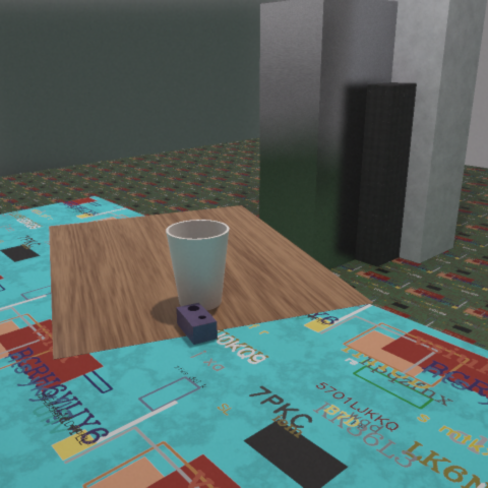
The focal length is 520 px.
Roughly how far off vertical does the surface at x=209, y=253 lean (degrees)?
7°
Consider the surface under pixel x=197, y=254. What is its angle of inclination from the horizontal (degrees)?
83°
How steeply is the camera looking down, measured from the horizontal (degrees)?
20°
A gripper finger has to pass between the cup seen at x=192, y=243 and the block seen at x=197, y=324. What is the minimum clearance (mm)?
20 mm
